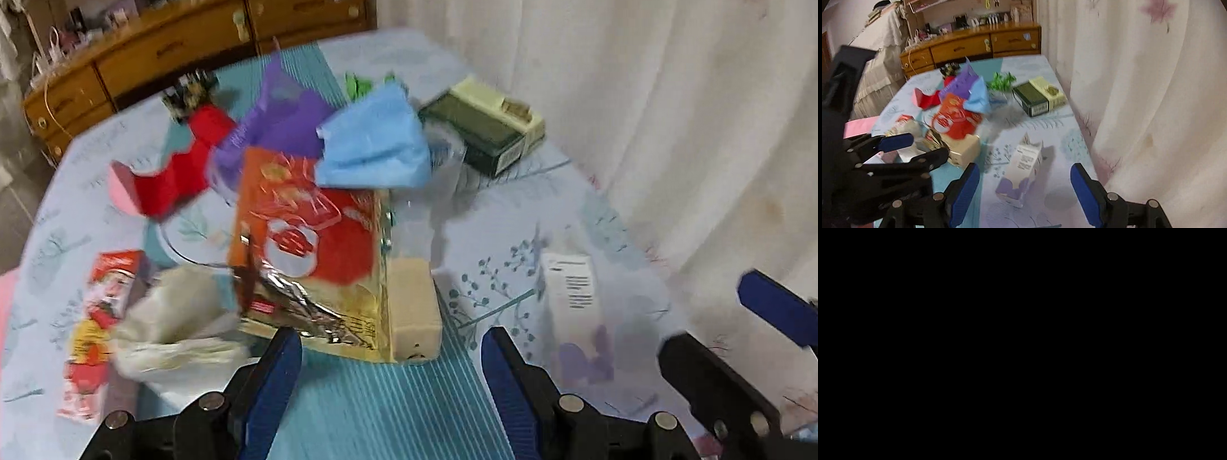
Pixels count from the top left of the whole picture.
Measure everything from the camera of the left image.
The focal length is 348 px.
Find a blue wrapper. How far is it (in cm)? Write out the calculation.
Position in the image: (377, 147)
Endpoints: (373, 88), (373, 189)
Size in pixels = 189 - 88 = 101 px
True size ≈ 6.5 cm
Depth = focal length * true size / size in pixels = 348 * 6.5 / 101 = 22.4 cm
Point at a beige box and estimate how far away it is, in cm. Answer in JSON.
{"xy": [414, 311], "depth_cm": 17.2}
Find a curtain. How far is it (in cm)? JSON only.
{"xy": [643, 35], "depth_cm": 21.1}
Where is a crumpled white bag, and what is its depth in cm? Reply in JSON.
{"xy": [180, 322], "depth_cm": 14.3}
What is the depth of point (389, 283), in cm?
19.2
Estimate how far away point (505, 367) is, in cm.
9.1
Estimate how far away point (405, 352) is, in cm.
17.0
